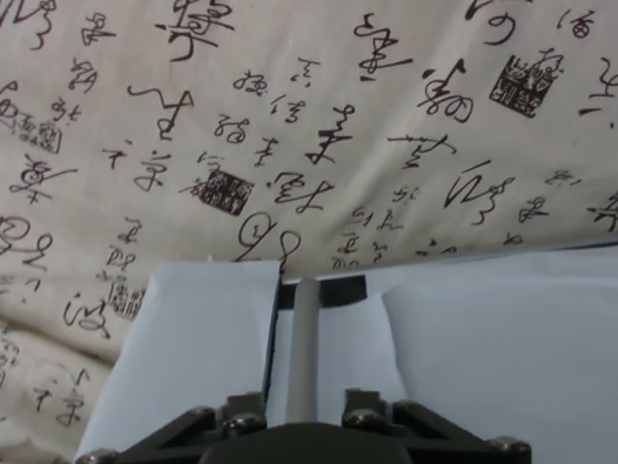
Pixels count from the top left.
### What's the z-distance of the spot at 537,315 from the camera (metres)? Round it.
It's 0.34 metres away.

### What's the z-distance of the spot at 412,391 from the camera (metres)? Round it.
It's 0.32 metres away.

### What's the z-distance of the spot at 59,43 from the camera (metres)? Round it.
It's 0.38 metres away.

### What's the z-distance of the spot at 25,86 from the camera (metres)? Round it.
It's 0.39 metres away.

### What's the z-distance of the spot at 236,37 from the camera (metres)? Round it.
It's 0.37 metres away.

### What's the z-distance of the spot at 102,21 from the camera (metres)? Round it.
It's 0.37 metres away.

